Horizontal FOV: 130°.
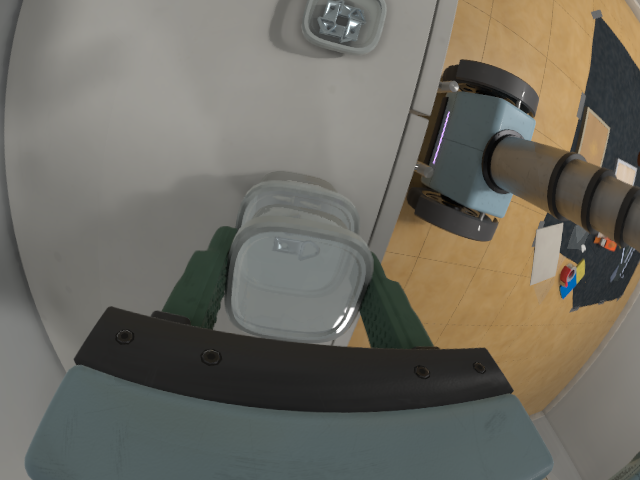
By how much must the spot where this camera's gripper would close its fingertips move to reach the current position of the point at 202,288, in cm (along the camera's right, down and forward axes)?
(-2.8, 0.9, -6.1)

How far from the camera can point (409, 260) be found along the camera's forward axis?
123.8cm

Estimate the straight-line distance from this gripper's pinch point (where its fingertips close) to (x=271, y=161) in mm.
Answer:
86

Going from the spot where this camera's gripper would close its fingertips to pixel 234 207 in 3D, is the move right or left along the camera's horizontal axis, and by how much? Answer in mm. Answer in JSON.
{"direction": "left", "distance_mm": 54}

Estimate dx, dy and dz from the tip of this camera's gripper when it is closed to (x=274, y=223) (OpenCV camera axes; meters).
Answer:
(-0.005, -0.014, -0.043)

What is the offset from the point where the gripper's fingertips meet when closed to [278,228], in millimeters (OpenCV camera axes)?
(-3, -12, -42)

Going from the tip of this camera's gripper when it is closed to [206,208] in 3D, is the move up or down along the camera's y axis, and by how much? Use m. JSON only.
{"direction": "up", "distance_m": 0.033}

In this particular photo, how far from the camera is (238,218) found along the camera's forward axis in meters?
0.154

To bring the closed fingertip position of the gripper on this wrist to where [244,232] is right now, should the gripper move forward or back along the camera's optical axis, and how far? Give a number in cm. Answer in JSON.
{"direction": "back", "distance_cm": 4.3}

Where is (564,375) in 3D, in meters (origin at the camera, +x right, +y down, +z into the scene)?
(3.055, 1.693, 2.294)

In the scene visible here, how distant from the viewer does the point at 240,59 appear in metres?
0.166

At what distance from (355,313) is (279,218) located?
0.194ft

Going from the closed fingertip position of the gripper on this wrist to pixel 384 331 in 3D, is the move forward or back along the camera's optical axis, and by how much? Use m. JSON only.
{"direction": "back", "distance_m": 0.049}

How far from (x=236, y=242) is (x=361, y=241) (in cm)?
5.2

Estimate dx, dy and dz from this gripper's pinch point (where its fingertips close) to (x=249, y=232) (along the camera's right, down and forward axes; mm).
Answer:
(-15, -11, -43)

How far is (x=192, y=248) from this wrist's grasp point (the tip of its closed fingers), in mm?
122

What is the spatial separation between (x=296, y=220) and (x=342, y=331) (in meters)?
0.063

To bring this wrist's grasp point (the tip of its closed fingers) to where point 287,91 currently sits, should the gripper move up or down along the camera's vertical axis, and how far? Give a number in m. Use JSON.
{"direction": "up", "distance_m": 0.113}

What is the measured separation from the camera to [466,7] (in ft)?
2.482

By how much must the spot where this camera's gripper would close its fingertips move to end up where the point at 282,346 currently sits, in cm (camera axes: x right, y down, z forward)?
(0.4, 1.7, -9.0)
